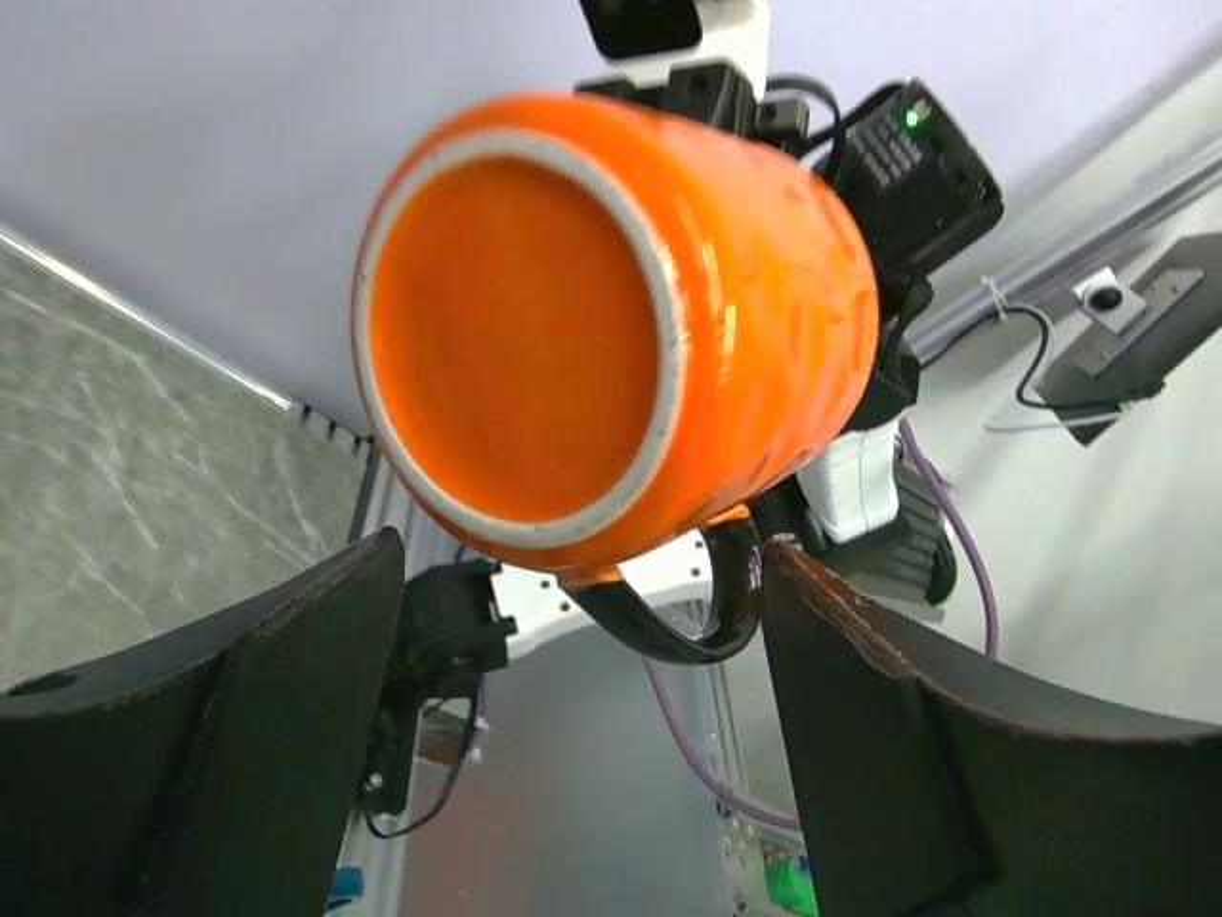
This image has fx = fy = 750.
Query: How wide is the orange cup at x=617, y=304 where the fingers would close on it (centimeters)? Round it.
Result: around 11cm
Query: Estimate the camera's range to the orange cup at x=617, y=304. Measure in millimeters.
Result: around 117mm
